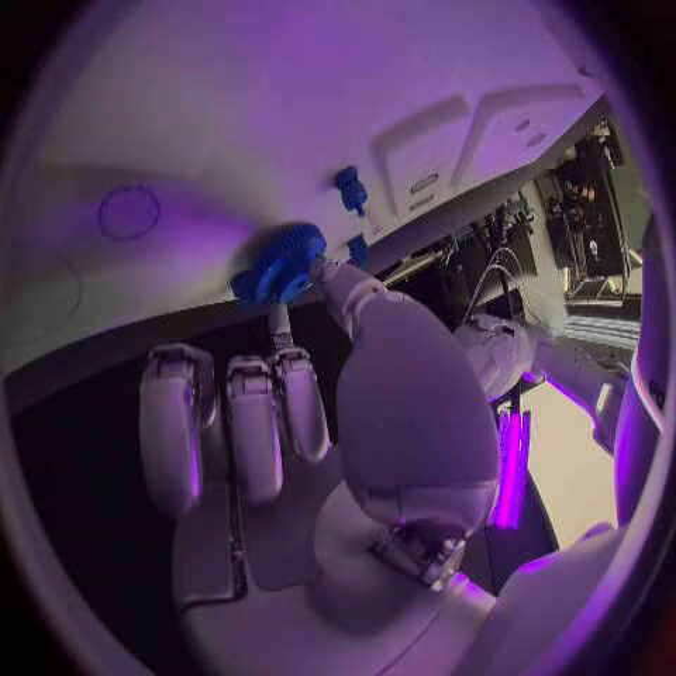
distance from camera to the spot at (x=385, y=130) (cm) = 7.0
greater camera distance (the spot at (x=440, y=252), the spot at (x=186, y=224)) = spot at (x=440, y=252)
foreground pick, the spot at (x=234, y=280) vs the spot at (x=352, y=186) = spot at (x=352, y=186)
